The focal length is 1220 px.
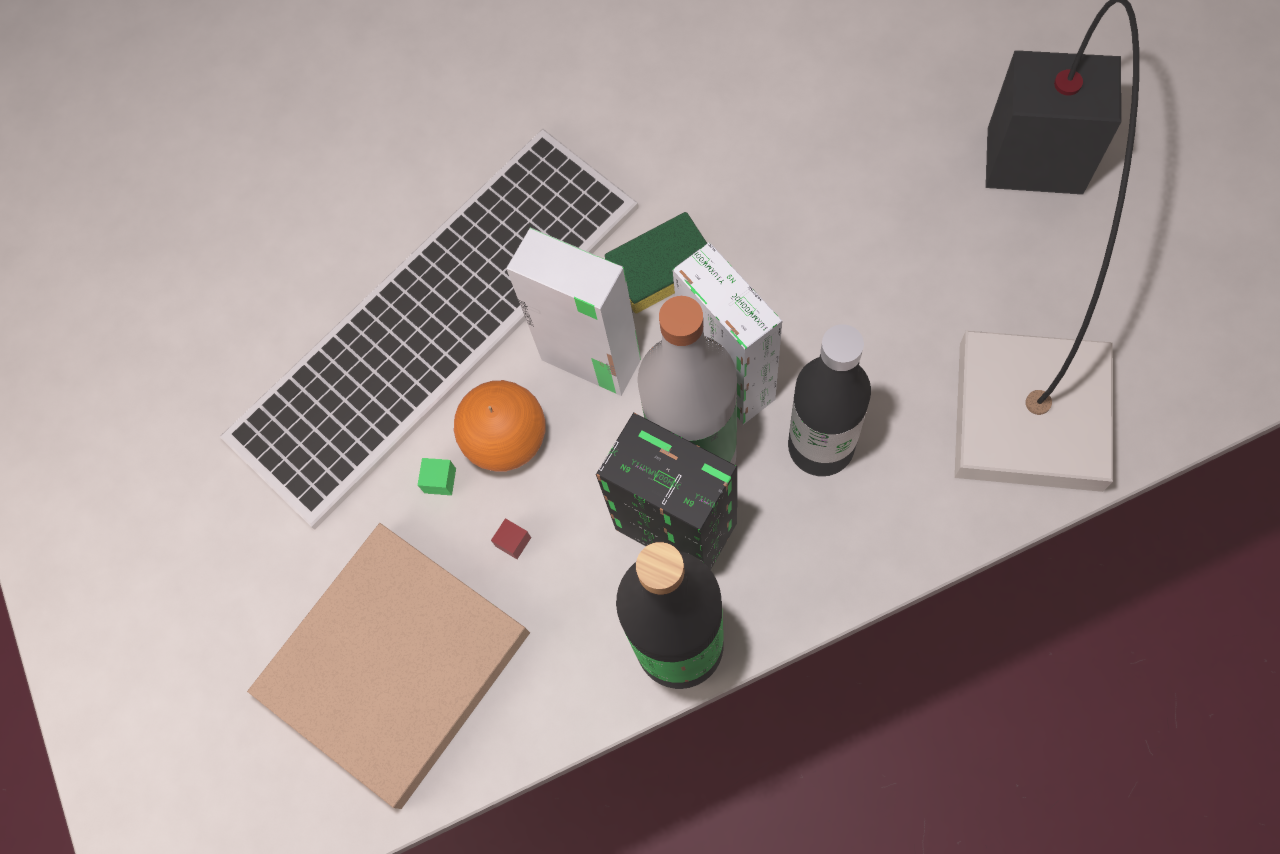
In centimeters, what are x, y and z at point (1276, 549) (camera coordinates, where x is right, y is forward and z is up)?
(86.1, 165.1, -16.6)

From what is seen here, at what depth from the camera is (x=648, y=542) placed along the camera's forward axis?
1.058 meters

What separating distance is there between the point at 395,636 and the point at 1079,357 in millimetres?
643

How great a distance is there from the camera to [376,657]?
3.406 feet

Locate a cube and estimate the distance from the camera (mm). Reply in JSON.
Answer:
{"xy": [511, 538], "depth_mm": 1069}

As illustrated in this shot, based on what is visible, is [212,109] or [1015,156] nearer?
[1015,156]

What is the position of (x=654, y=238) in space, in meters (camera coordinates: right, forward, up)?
(0.014, 1.151, 0.178)

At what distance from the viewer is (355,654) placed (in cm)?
104.0

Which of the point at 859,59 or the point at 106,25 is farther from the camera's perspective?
the point at 106,25

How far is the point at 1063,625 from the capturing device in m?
1.638

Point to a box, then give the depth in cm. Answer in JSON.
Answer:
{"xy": [389, 665], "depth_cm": 103.5}

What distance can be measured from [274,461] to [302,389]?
0.074 meters

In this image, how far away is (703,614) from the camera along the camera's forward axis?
0.850 metres

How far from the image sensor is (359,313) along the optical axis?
116.0 centimetres

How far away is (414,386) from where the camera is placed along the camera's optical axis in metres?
1.131

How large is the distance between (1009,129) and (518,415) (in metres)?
0.501

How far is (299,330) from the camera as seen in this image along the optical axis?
1178 millimetres

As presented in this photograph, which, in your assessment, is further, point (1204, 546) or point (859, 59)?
point (1204, 546)

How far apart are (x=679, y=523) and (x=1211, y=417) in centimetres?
51.0
